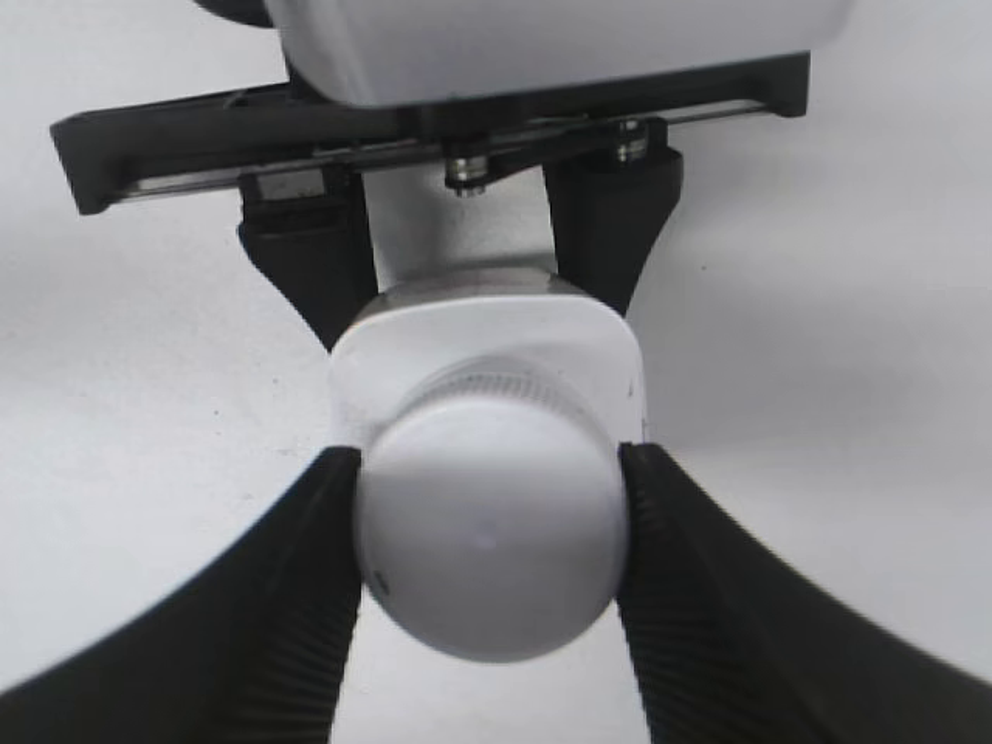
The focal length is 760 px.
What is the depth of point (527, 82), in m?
0.087
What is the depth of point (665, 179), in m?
0.166
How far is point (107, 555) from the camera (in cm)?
23.8
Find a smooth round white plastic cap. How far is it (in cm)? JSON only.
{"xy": [490, 510], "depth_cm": 10.3}
